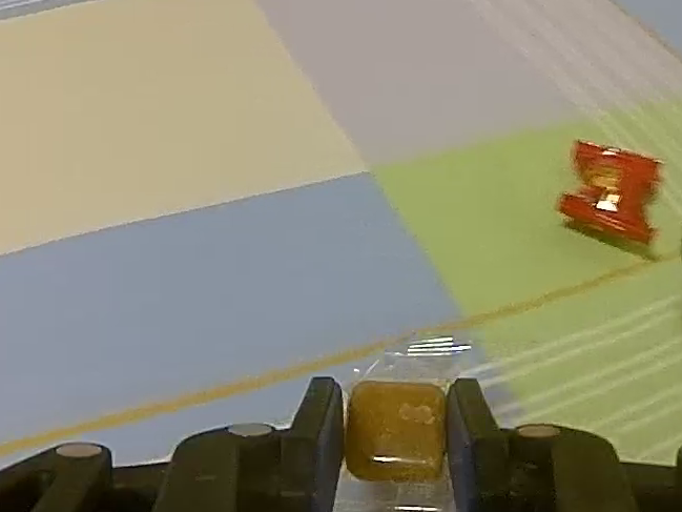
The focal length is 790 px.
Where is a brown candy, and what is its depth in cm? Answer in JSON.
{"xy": [397, 424], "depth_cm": 13.8}
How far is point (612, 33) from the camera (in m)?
0.365
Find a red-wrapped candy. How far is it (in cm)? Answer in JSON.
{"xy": [619, 182], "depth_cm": 26.6}
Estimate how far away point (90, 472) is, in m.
0.088
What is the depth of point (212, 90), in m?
0.302
